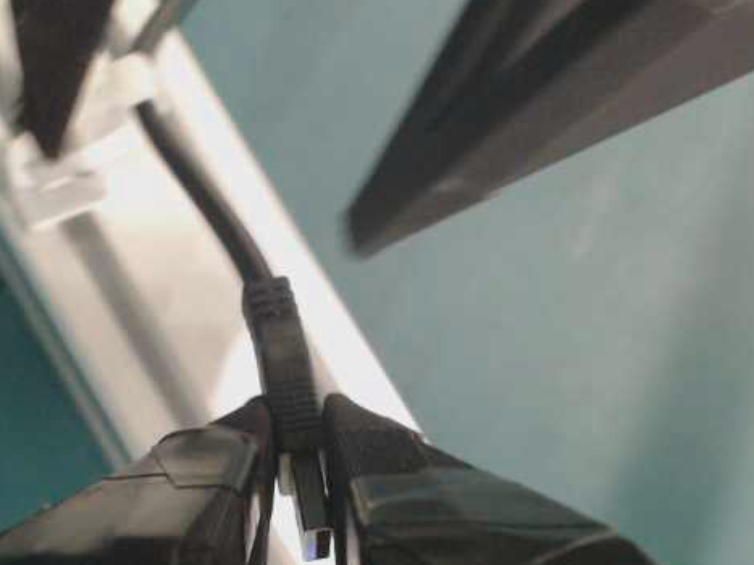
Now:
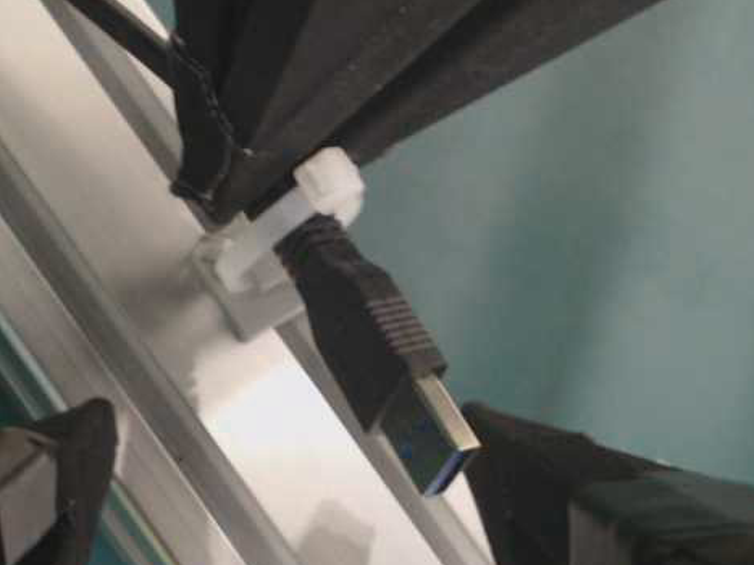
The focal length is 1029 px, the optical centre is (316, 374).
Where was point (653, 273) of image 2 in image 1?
[749, 505]
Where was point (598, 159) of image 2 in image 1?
[702, 397]
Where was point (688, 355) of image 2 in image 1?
out of view
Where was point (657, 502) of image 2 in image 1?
on the gripper
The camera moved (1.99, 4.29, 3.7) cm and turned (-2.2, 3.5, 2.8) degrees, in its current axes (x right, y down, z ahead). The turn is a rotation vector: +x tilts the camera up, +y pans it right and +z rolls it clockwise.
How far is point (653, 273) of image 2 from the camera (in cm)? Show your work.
Match in image 1: (749, 505)
Lens distortion: small
With the camera's turn undone = (749, 505) rotated by (2.2, -3.5, -2.8) degrees = (680, 443)
Disparity in y = 443 - 273 = 170 px
Pixels from centre = 443 - 374 = 69 px
Depth = (focal length * move down - pixels from centre * move ahead) / disparity = (1029 * 4.29 - 69 * 3.7) / 170 = (4414.41 - 255.3) / 170 = 4159.11 / 170 = 24.5 cm
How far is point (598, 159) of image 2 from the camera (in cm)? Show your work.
Match in image 1: (702, 397)
Lens distortion: small
With the camera's turn undone = (702, 397) rotated by (2.2, -3.5, -2.8) degrees = (632, 340)
Disparity in y = 340 - 159 = 181 px
Pixels from centre = 340 - 374 = -34 px
Depth = (focal length * move down - pixels from centre * move ahead) / disparity = (1029 * 4.29 - (-34) * 3.7) / 181 = (4414.41 - (-125.8)) / 181 = 4540.21 / 181 = 25.1 cm
